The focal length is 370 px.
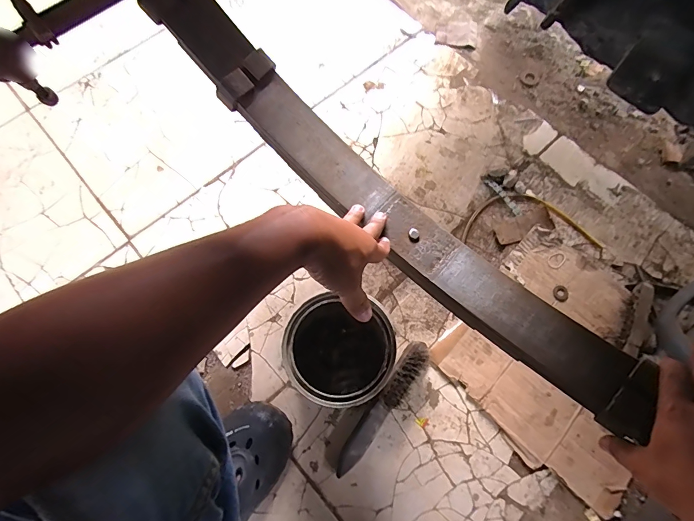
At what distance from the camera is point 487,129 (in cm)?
78.7

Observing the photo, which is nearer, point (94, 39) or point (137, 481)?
point (137, 481)

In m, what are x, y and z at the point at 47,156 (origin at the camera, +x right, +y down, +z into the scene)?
(-0.604, -0.211, 0.754)

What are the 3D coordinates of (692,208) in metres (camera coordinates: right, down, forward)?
(0.664, -0.101, 0.718)

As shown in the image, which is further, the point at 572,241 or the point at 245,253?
the point at 572,241

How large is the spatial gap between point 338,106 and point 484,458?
73.1 centimetres

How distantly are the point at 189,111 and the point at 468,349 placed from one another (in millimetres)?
760

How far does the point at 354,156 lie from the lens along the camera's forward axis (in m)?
0.456

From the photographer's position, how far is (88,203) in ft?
2.373

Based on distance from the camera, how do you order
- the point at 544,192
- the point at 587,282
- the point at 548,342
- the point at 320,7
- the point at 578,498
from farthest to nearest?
the point at 320,7, the point at 544,192, the point at 587,282, the point at 578,498, the point at 548,342

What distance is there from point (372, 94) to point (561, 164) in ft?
1.380

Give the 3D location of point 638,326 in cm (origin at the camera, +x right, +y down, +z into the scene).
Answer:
(48.9, 11.1, 62.6)

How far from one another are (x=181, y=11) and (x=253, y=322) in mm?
461

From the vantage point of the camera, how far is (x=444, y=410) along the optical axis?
61.6 centimetres

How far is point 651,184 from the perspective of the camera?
2.398 ft

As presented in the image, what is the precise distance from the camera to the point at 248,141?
2.541 feet

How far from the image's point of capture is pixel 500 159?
2.498 feet

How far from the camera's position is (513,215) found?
0.719m

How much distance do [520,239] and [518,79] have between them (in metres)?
0.389

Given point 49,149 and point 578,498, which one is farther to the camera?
point 49,149

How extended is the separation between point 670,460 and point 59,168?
1.002 metres

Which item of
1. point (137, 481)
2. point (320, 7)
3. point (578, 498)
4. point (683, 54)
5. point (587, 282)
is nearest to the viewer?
point (683, 54)

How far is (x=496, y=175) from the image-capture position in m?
0.738
